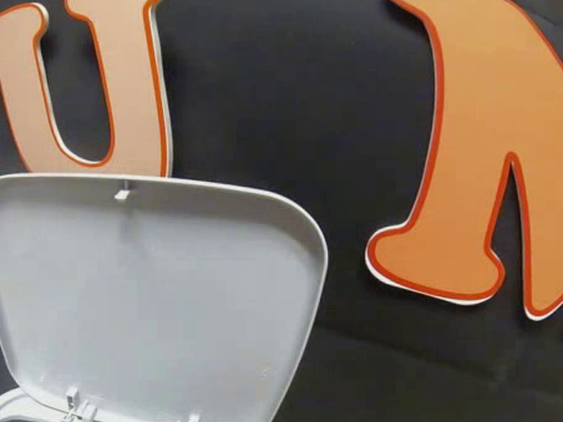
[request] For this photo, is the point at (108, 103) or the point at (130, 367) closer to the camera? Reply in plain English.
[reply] Of the point at (108, 103) and the point at (130, 367), the lower depth value goes to the point at (130, 367).
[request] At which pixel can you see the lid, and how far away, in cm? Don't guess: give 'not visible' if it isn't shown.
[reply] (151, 303), 19.4 cm
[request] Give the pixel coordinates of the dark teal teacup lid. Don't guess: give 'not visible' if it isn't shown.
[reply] not visible
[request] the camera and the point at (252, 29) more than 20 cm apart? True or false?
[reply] true
